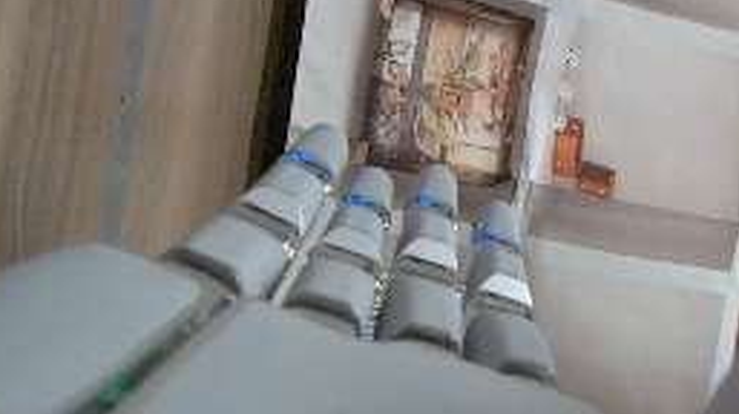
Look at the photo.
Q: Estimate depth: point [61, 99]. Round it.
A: 0.25 metres
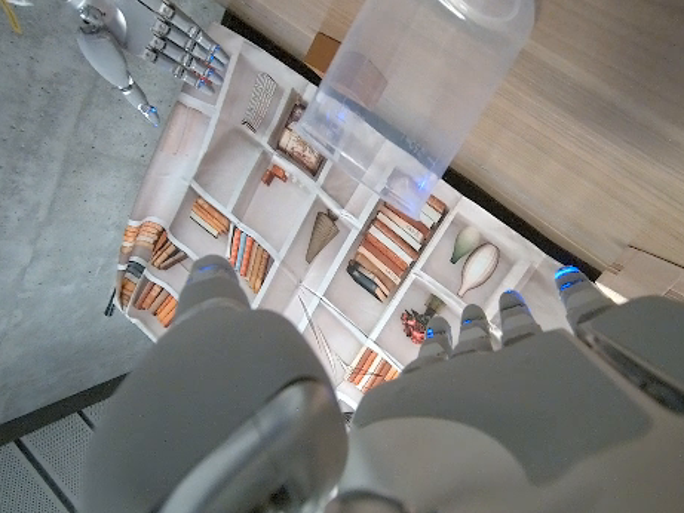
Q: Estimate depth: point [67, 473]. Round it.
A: 1.28 metres
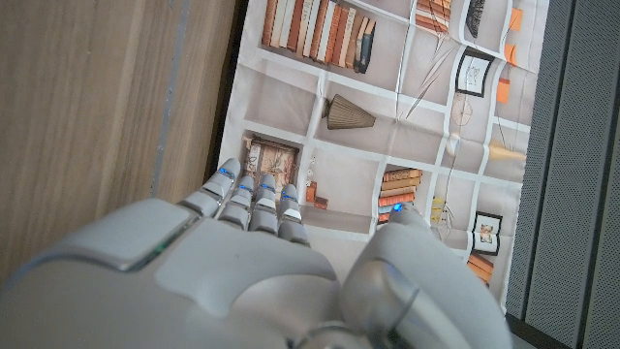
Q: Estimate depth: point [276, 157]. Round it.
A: 0.49 metres
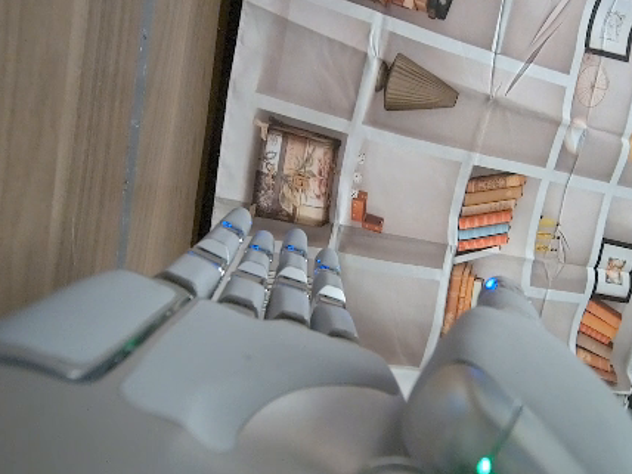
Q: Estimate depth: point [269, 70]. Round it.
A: 0.47 metres
